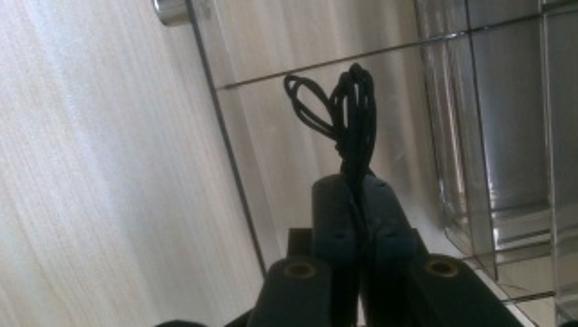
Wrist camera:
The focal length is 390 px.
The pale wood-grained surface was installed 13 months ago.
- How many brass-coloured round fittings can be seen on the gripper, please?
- Two
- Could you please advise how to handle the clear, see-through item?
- Gently, to avoid scratching it
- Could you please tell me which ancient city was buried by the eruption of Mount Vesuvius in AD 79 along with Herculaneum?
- The city of Pompeii was buried by that eruption.
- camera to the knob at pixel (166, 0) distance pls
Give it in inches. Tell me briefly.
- Approximately 5.9 in.
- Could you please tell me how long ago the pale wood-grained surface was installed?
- 13 months ago
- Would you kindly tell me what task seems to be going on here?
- The gripper seems to be moving a looped black cord.
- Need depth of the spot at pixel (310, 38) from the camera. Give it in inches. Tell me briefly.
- Roughly 5.9 in from the viewpoint.
